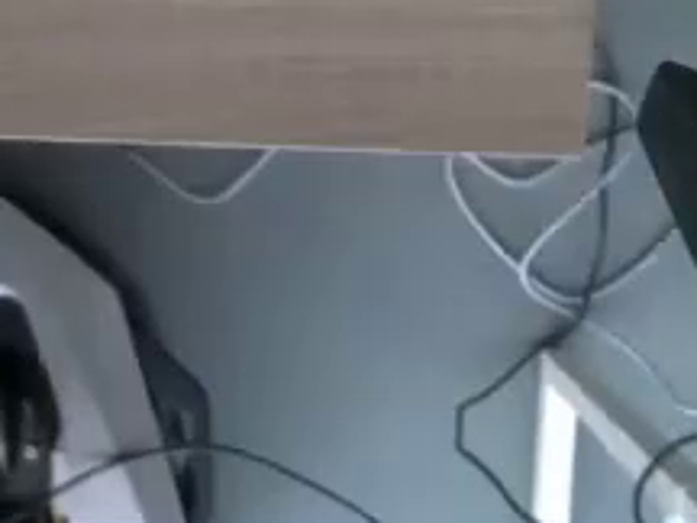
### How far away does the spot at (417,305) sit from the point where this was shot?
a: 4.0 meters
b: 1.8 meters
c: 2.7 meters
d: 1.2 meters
d

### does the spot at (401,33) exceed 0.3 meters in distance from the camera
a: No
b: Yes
b

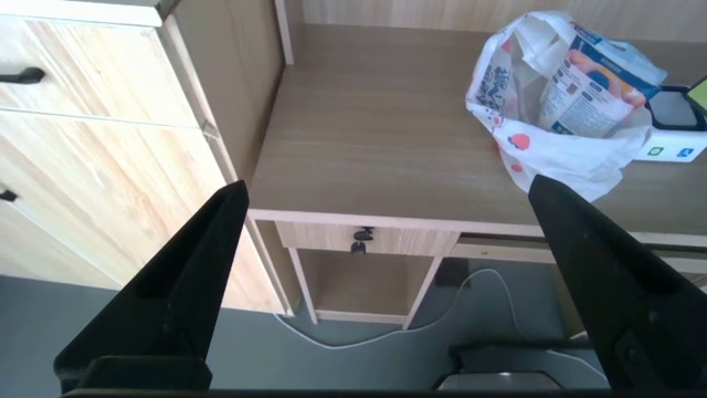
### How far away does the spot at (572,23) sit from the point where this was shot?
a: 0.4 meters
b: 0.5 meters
b

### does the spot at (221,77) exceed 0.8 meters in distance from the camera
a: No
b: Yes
a

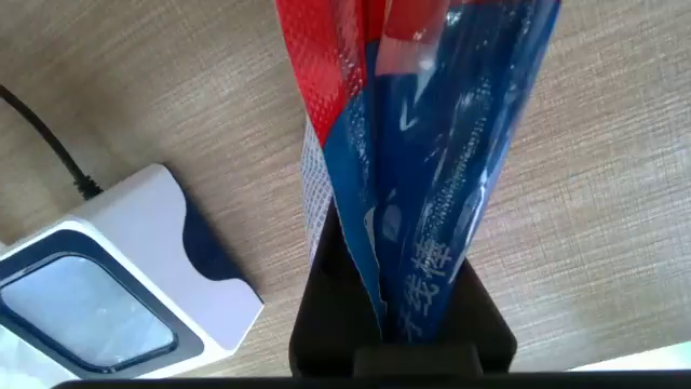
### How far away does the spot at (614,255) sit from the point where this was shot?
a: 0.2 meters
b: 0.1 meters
a

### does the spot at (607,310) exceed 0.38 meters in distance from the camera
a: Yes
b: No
b

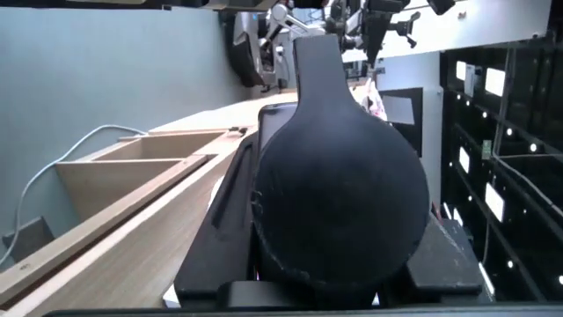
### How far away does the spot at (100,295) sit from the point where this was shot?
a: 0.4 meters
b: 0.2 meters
a

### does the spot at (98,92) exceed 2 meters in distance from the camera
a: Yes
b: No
b

